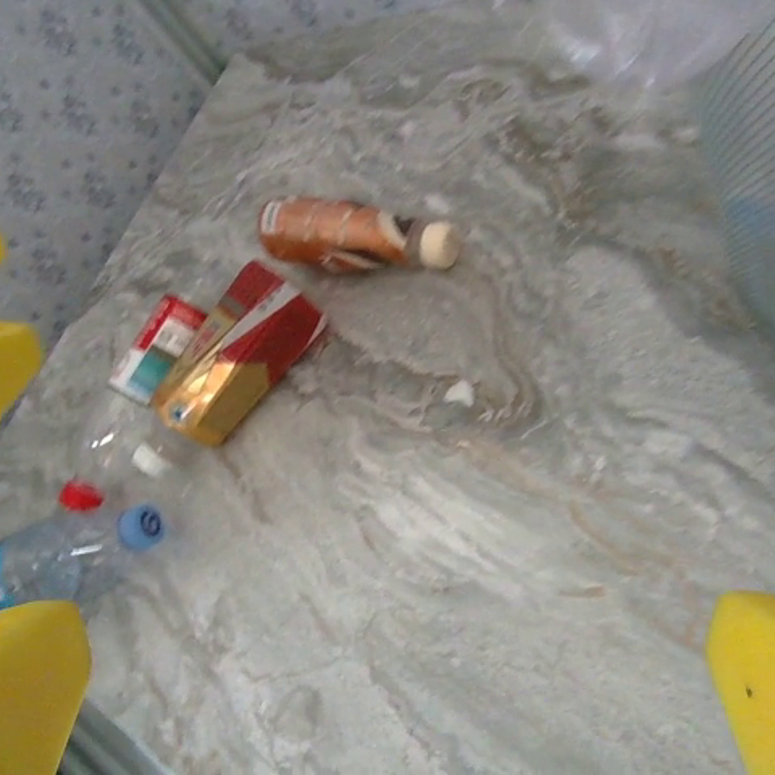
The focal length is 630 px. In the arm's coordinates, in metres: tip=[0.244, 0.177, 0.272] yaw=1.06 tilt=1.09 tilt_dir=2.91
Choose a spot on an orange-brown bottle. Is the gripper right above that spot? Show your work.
Orange-brown bottle: at (318, 233)
Spot straight below the gripper: (667, 736)
Gap right in the picture ≈ -0.161 m
Gap up in the picture ≈ 0.344 m
Picture right, in the arm's axes = (cos(yaw), sin(yaw)) = (cos(1.06), sin(1.06)) = (0.489, 0.872)
Picture up, in the arm's axes = (-sin(yaw), cos(yaw)) = (-0.872, 0.489)
Move = gap right · picture right + gap up · picture up = -0.161 · (0.489, 0.872) + 0.344 · (-0.872, 0.489) = (-0.379, 0.028) m
Target = tip + move = (0.244, 0.177) + (-0.379, 0.028) = (-0.135, 0.205) m
Distance to move = √((-0.379)² + 0.028²) = 0.380 m
Lined up (within 0.02 m)? 0.380 ≥ 0.02, so no
